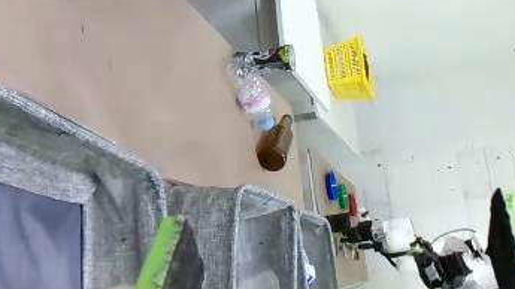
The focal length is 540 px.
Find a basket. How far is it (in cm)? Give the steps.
Location: (345, 58)
Endpoints: (341, 43), (355, 100)
Size in pixels = √((355 − 341)² + (100 − 43)²) = 59 px
Actual size ≈ 27.4 cm
Depth = focal length × actual size ÷ size in pixels = 540 × 27.4 ÷ 59 = 250.8 cm
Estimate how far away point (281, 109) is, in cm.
126.1
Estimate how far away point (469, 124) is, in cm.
382.9
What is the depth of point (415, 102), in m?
4.007
